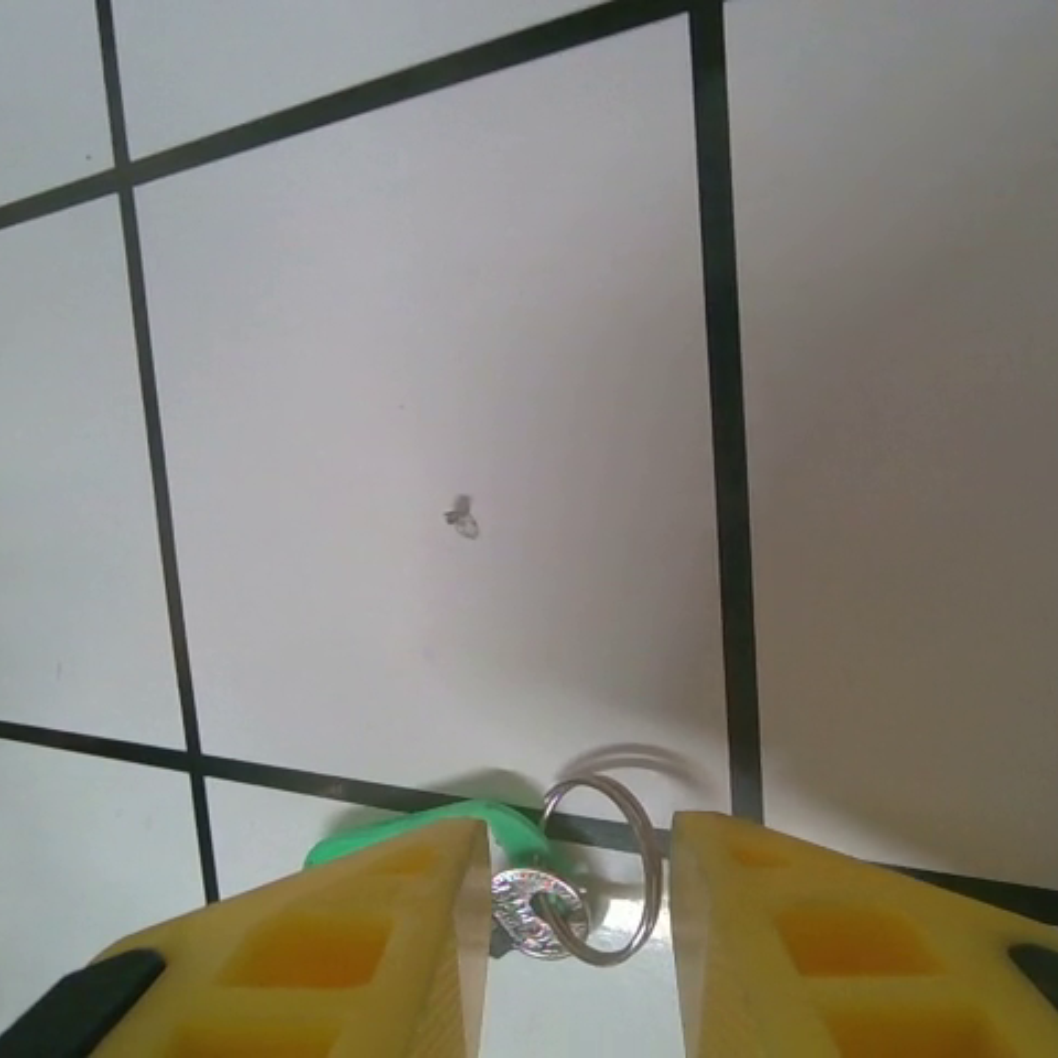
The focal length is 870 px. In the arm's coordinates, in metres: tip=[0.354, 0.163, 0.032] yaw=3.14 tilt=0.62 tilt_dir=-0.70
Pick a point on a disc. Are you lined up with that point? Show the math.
Disc: at (530, 909)
Going straight down, the gripper lands at: (655, 795)
Offset right in the picture: about -0.019 m
Offset up in the picture: about -0.018 m
Picture right, in the arm's axes = (cos(yaw), sin(yaw)) = (cos(3.14), sin(3.14)) = (-1.000, 0.002)
Picture up, in the arm's axes = (-sin(yaw), cos(yaw)) = (-0.002, -1.000)
Move = offset right * picture right + offset up * picture up = -0.019 * (-1.000, 0.002) + (-0.018) * (-0.002, -1.000) = (0.019, 0.018) m
Goal = tip + move = (0.354, 0.163) + (0.019, 0.018) = (0.373, 0.181) m
Distance to move = sqrt(0.019^2 + 0.018^2) = 0.026 m
Lined up (within 0.02 m)? 0.026 >= 0.02, so no
